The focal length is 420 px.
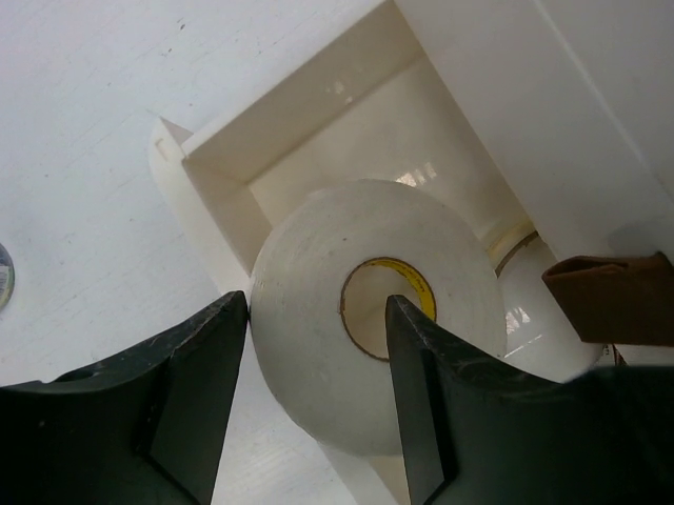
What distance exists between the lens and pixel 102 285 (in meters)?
0.253

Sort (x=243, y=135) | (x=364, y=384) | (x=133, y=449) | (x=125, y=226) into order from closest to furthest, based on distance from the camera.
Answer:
1. (x=133, y=449)
2. (x=364, y=384)
3. (x=243, y=135)
4. (x=125, y=226)

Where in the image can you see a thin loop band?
[523, 276]

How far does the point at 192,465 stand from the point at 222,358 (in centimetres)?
3.1

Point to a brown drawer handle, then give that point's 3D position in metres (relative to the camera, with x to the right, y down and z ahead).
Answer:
(610, 300), at (0.064, 0.010, 0.093)

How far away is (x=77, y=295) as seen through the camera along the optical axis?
257mm

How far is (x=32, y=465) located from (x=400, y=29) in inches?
7.29

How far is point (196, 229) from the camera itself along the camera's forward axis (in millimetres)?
163

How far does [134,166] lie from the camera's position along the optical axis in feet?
0.801

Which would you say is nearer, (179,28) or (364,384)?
(364,384)

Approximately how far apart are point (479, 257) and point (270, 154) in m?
0.120

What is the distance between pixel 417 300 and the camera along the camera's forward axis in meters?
0.156

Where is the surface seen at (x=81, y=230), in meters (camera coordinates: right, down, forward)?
(-0.153, -0.016, 0.253)

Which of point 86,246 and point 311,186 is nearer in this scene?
point 311,186

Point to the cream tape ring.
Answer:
(316, 316)

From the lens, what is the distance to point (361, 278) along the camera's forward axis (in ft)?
0.521

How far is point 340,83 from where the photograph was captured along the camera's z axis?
189 mm

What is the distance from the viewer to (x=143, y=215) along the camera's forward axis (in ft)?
0.805

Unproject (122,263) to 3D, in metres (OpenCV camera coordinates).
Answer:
(-0.125, 0.004, 0.250)

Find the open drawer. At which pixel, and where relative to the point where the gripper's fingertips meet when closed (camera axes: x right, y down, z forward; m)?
(211, 189), offset (-0.045, -0.045, 0.028)

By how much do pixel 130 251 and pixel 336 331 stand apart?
0.536ft
